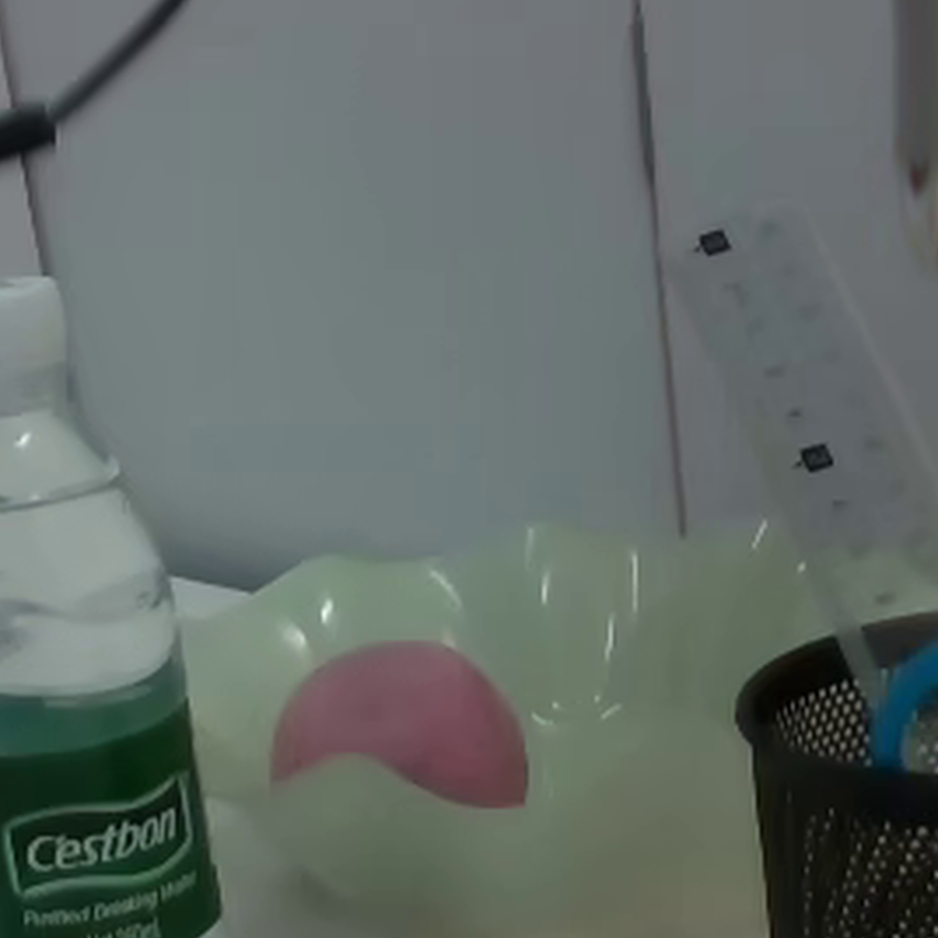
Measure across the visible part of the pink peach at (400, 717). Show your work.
True span ≈ 6.0 cm
Edges: (289, 703), (518, 733)
Span in the image = √((518 - 289)² + (733 - 703)²) = 231 px
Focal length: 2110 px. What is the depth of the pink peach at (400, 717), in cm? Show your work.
Distance from the camera = focal length · true span / span in the image = 2110 · 6.0 / 231 = 54.8 cm
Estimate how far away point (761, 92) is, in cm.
59.8
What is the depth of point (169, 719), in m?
0.463
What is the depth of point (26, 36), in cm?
92.2
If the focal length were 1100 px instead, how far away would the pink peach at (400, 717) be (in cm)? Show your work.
Distance from the camera = focal length · true span / span in the image = 1100 · 6.0 / 231 = 28.6 cm
